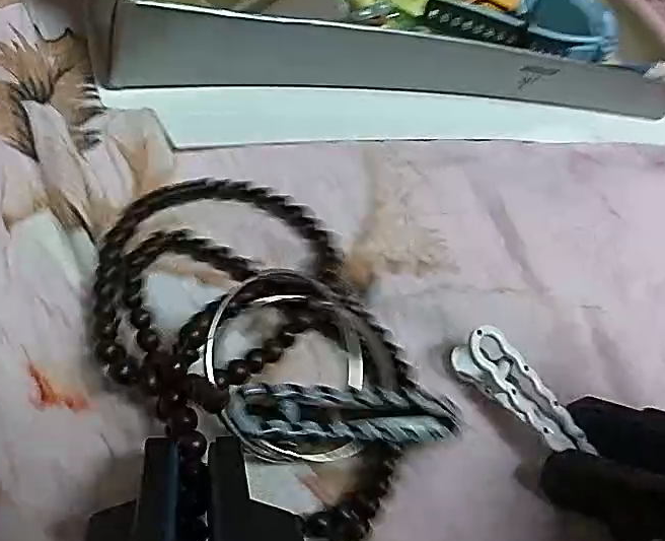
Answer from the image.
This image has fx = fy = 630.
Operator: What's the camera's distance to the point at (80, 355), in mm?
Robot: 131 millimetres.
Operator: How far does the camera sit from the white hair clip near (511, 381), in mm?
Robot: 166 millimetres.
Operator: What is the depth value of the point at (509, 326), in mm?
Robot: 186 millimetres.
